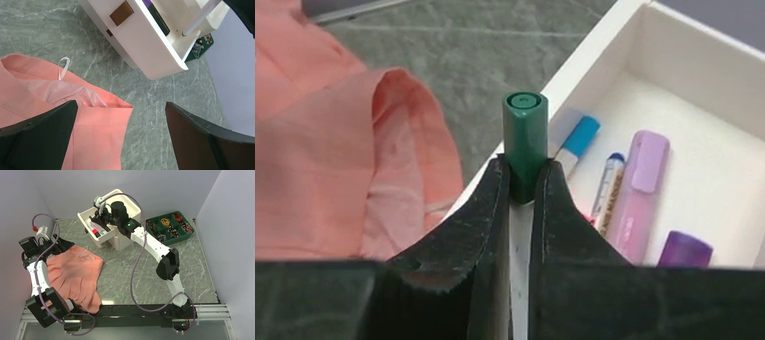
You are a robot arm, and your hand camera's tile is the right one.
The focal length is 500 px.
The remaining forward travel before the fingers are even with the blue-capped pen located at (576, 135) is 0.108 meters.
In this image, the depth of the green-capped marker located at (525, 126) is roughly 0.128 meters.
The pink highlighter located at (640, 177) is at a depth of 0.299 meters.
